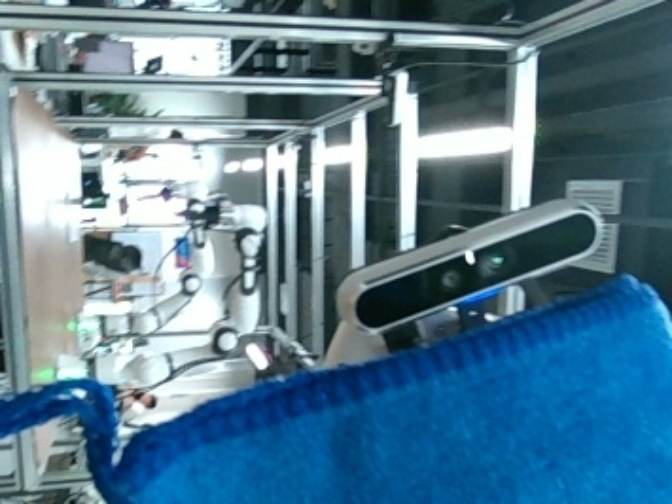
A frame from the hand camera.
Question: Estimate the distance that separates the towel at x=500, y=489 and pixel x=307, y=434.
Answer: Approximately 1.6 in

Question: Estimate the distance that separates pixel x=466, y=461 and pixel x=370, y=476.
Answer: Approximately 0.8 in

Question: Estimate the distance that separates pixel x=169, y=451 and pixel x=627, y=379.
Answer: Approximately 3.8 in

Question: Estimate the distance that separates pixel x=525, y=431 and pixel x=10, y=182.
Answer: Approximately 82.2 in

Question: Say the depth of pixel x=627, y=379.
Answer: Approximately 6.2 in

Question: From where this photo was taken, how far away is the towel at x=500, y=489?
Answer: Approximately 5.6 in

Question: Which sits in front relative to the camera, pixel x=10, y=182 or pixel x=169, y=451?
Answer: Pixel x=169, y=451

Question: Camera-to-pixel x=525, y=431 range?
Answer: Approximately 5.8 in

